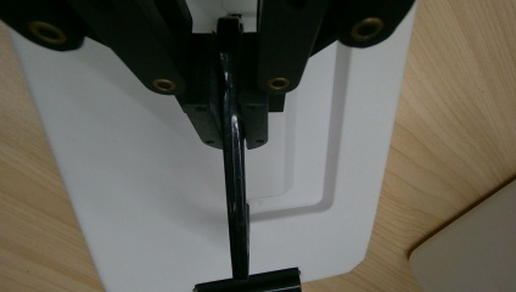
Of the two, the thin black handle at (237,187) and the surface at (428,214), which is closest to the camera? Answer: the thin black handle at (237,187)
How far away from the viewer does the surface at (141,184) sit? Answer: 15.4 centimeters
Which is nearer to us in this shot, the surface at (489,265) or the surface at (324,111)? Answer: the surface at (324,111)
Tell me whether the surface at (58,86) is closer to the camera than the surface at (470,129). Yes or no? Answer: yes
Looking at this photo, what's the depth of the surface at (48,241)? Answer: 16.5 centimeters
